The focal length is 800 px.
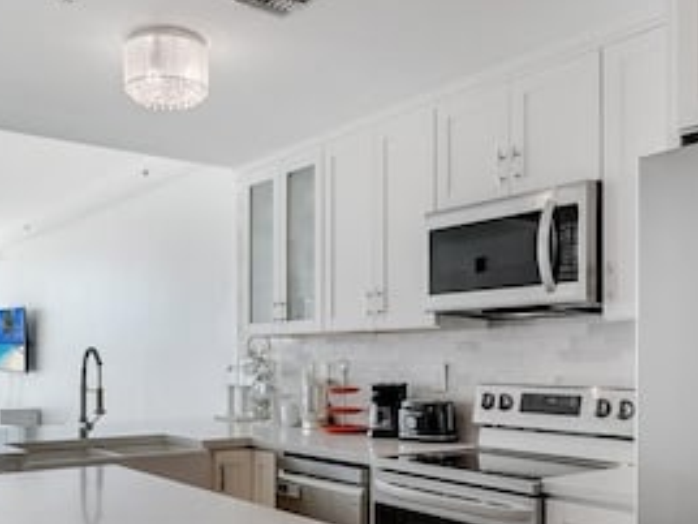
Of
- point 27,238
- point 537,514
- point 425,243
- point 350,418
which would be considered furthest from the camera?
point 27,238

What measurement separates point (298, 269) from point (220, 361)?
1162 millimetres

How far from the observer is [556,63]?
2.83m

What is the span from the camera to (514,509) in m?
2.31

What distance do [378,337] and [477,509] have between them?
4.85 feet

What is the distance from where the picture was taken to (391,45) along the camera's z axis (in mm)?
2818

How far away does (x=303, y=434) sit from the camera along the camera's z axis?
3563 mm

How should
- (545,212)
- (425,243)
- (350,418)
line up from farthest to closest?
(350,418), (425,243), (545,212)

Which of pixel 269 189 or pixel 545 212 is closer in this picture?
pixel 545 212

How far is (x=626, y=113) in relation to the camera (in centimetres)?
262

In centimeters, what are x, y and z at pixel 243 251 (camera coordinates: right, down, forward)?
(-58, -4, 443)

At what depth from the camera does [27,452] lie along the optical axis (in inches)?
114

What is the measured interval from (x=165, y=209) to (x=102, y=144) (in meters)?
1.70

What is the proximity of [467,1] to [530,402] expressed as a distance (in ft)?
4.67

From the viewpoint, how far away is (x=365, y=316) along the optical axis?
352 centimetres

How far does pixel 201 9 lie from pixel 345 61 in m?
0.62

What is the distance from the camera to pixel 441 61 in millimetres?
2972

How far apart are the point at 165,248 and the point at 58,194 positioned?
1636 mm

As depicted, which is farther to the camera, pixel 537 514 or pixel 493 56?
pixel 493 56

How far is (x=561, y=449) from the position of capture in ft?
9.44

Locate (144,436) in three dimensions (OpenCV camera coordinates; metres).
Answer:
(-0.87, 0.75, 3.33)

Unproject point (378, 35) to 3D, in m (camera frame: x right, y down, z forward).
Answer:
(0.09, -0.72, 2.73)

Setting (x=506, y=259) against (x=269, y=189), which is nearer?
(x=506, y=259)
